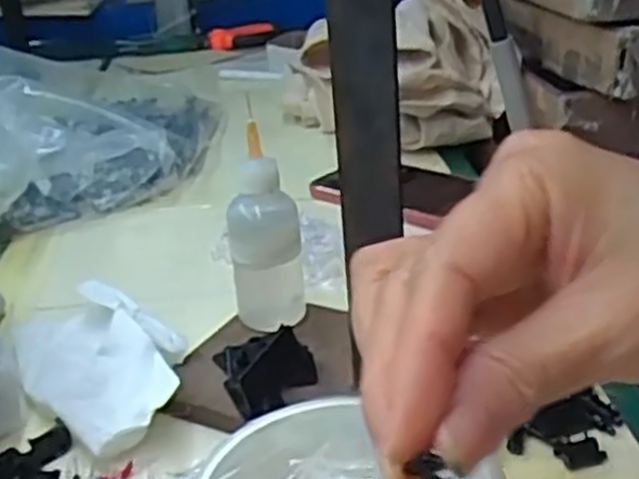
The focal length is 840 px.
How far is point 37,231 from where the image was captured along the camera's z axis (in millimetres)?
581

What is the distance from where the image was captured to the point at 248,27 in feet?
3.724

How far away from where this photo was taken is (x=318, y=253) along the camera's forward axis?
52.0 centimetres

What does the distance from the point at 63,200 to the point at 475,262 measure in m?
0.473

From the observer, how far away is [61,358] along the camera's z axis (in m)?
0.417

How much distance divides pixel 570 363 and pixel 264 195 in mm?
236

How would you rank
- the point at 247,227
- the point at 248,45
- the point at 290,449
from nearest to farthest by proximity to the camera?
the point at 290,449 < the point at 247,227 < the point at 248,45

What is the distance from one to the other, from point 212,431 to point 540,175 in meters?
0.224

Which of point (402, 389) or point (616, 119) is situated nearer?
point (402, 389)

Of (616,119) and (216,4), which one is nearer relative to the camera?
(616,119)

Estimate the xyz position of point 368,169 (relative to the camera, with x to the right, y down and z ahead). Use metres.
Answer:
(0.019, -0.027, 0.319)

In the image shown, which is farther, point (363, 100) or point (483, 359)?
point (363, 100)

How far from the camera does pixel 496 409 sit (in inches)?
7.15

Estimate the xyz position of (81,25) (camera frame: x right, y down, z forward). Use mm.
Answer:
(-318, -286, 1132)

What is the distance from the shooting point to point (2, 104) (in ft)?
1.985

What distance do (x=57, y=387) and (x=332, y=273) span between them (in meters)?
0.180

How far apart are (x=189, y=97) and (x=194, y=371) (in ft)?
1.528

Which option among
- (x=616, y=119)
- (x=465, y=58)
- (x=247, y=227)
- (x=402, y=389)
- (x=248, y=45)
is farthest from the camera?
(x=248, y=45)

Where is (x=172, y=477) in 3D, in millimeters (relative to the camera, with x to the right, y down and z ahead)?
(-59, 96, 341)

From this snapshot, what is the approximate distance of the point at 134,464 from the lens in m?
0.350

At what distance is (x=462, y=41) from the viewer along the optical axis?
2.359 feet

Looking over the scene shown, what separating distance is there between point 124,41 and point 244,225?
2.670 feet

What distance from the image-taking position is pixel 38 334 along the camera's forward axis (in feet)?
1.436
